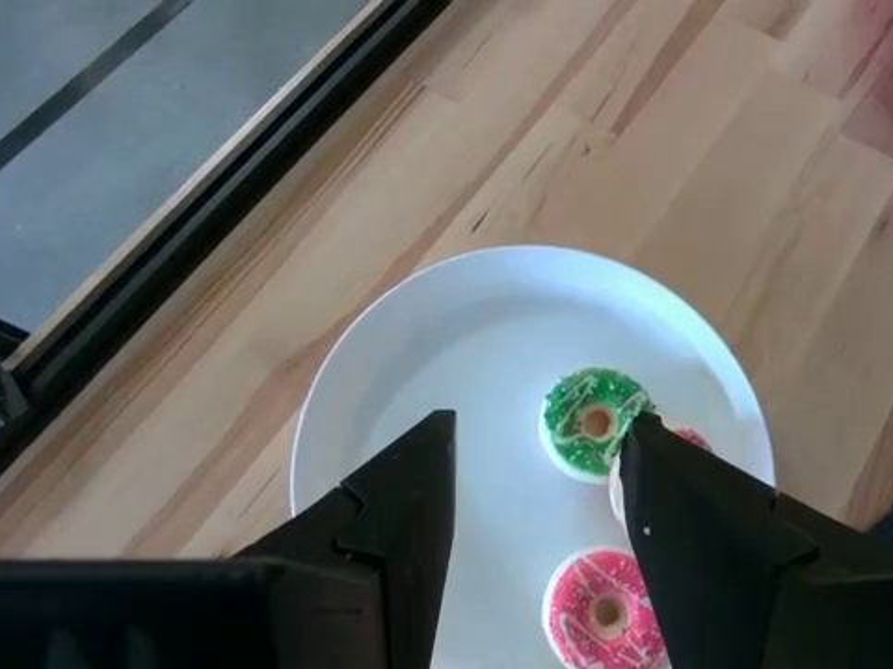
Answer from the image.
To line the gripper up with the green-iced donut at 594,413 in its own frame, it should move 3 centimeters to the right and 7 centimeters down.
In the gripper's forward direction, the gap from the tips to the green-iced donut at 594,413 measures 15 centimeters.
